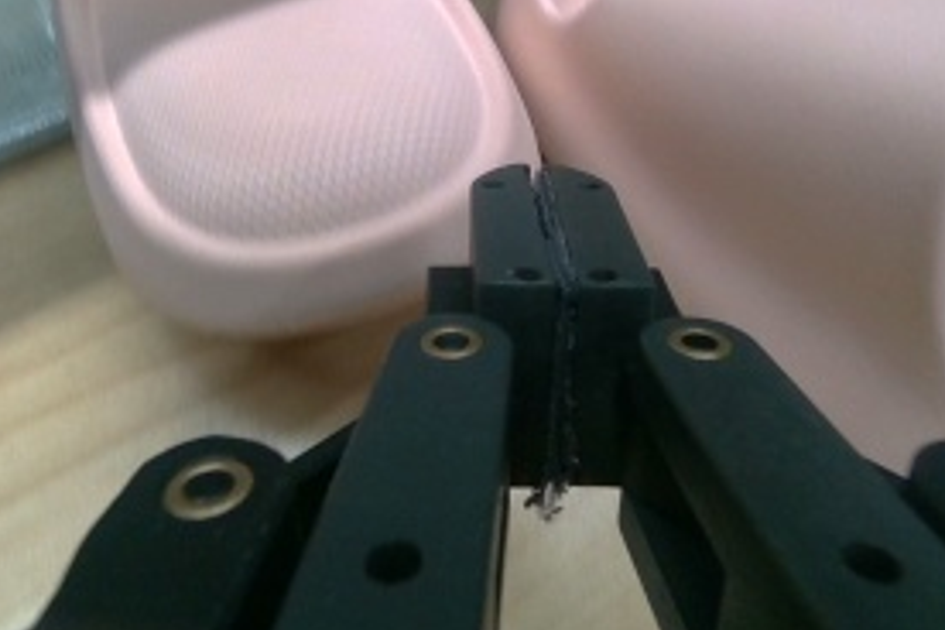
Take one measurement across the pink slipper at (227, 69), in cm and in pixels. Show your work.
Physical size: about 8.2 cm
Opposite edges: (75, 96), (480, 25)
Size in pixels = sqrt((480 - 75)^2 + (96 - 25)^2) = 411 px
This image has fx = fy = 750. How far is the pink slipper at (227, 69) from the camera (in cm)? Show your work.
Distance from the camera = focal length * physical size / size in pixels = 750 * 8.2 / 411 = 15.0 cm
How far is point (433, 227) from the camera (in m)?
0.125
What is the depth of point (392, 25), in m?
0.155
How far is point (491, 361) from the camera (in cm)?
7.4
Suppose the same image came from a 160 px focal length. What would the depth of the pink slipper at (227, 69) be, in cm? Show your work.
Distance from the camera = focal length * physical size / size in pixels = 160 * 8.2 / 411 = 3.2 cm
